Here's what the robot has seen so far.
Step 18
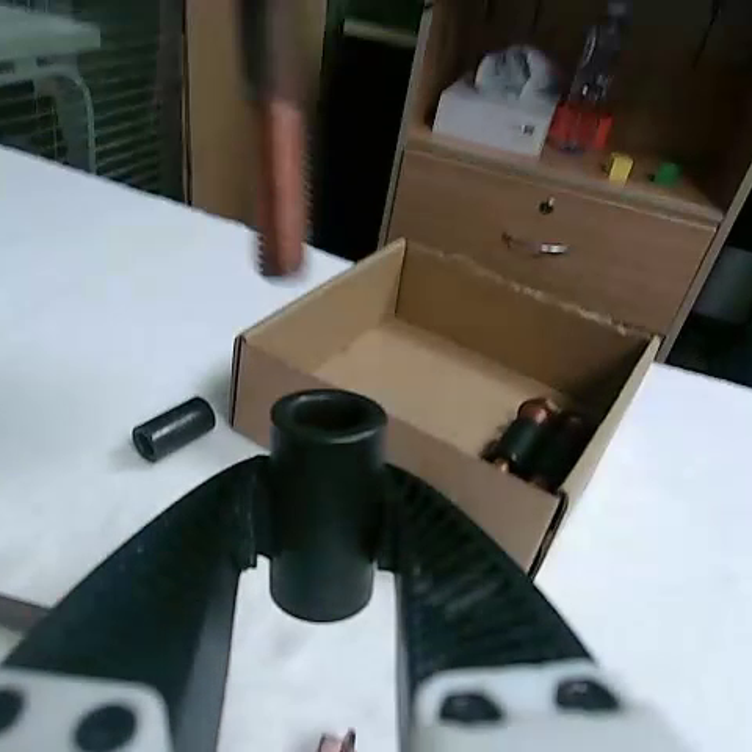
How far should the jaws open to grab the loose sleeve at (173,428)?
About 0.7in.

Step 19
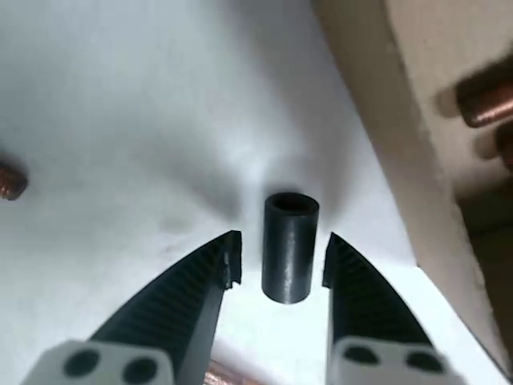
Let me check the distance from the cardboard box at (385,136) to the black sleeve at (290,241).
About 1.6in.

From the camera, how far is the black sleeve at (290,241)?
About 4.3in.

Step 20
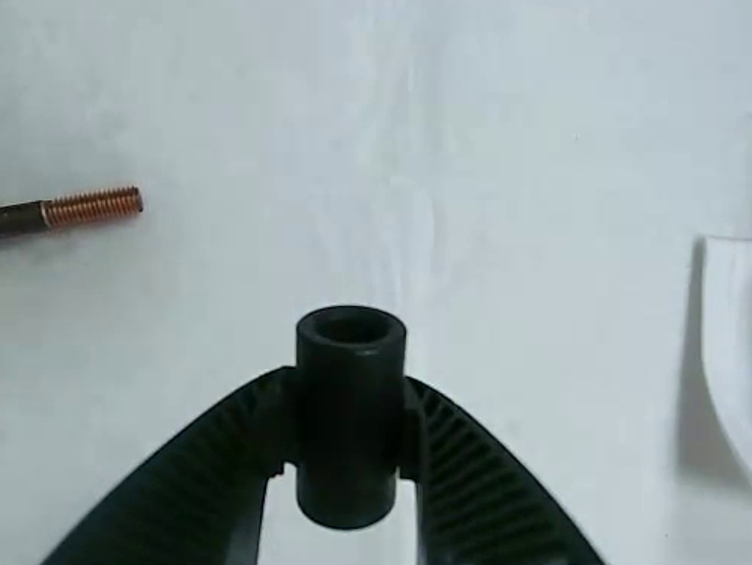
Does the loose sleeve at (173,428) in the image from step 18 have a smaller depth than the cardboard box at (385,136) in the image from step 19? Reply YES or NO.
NO.

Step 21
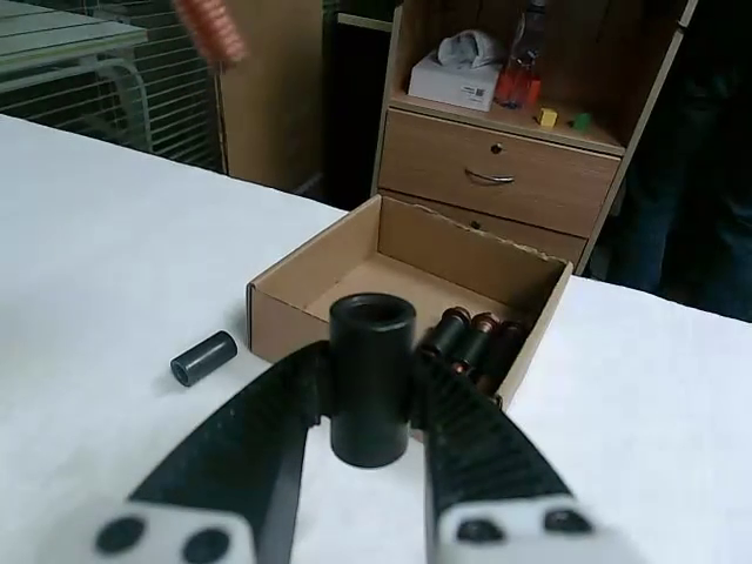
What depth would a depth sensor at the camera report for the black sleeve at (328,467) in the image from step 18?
About 4.7in.

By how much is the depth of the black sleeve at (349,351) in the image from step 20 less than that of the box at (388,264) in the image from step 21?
12.0in.

